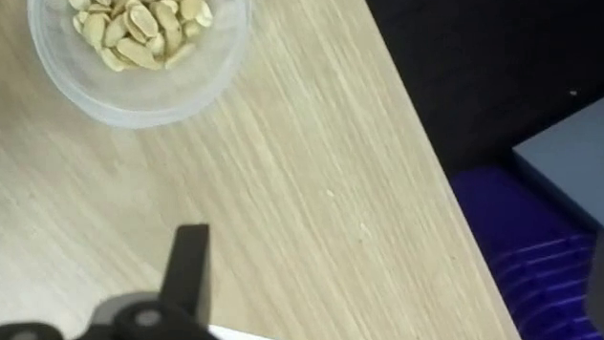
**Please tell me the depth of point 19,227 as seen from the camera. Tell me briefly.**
It's roughly 0.400 meters from the lens.

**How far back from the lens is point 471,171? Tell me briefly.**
I'd say 1.301 meters.

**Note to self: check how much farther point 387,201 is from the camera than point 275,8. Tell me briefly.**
0.066 meters.

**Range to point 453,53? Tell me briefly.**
Around 1.235 meters.

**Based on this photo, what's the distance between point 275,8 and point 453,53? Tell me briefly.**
They're about 0.921 meters apart.

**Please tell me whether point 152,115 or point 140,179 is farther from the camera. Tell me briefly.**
It's point 140,179.

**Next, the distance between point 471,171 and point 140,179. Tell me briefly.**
Best guess: 0.988 meters.

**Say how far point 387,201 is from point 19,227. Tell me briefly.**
Roughly 0.218 meters in a straight line.

